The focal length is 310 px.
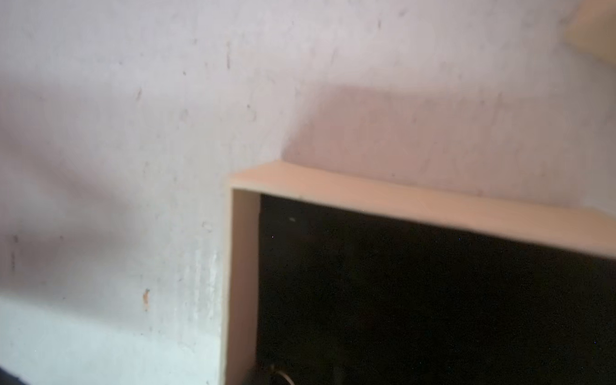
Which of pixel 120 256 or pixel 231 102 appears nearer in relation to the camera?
pixel 231 102

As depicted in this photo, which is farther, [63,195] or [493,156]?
[63,195]

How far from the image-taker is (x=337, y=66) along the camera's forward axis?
8.7 centimetres

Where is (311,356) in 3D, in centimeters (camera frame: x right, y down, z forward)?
(0.1, 5.1, 9.9)

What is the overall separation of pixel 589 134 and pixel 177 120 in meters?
0.114

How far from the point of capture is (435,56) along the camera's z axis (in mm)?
81

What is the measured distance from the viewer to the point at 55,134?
112 mm

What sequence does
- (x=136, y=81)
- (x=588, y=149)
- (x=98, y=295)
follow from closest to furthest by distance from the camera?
(x=588, y=149) < (x=136, y=81) < (x=98, y=295)

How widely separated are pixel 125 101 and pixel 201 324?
7.9cm

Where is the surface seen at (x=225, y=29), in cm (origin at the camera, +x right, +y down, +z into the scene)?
(-2.4, -4.4, 9.2)

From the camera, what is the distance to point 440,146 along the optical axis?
85mm

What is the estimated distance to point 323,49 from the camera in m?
0.087

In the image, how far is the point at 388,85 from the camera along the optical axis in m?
0.085

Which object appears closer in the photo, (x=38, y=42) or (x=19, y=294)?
(x=38, y=42)

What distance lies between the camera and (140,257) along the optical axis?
0.114 metres

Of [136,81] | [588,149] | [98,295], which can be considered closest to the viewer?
[588,149]

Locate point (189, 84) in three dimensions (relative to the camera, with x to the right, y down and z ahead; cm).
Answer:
(-3.7, -3.1, 9.7)

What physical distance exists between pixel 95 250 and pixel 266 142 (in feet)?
0.272

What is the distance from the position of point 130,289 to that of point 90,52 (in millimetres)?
81

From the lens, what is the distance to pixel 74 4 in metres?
0.101

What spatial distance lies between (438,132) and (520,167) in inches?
0.89

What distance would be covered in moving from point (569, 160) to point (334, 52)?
66 millimetres

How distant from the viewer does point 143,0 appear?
0.096 m
